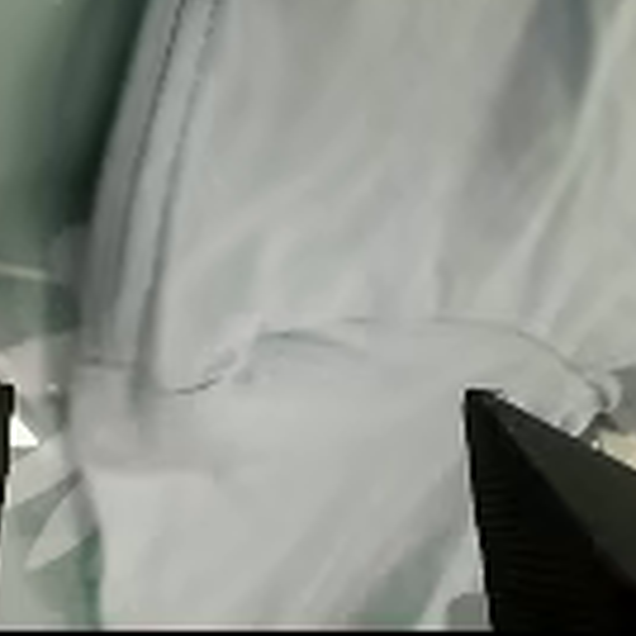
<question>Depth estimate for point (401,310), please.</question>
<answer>It's about 0.264 m away.</answer>
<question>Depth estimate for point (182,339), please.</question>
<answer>It's about 0.210 m away.</answer>
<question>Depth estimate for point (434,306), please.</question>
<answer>It's about 0.274 m away.</answer>
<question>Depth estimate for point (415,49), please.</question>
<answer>It's about 0.212 m away.</answer>
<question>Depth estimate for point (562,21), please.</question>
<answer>It's about 0.242 m away.</answer>
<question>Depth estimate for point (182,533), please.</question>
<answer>It's about 0.253 m away.</answer>
